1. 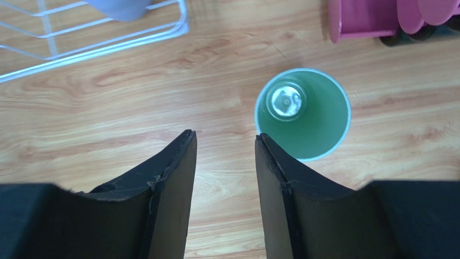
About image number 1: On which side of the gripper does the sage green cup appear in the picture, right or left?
Right.

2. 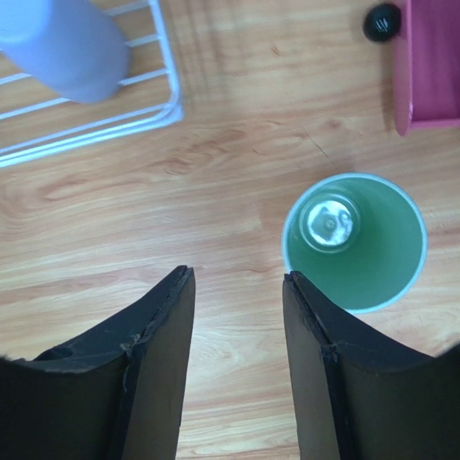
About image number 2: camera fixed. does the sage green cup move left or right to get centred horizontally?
Left.

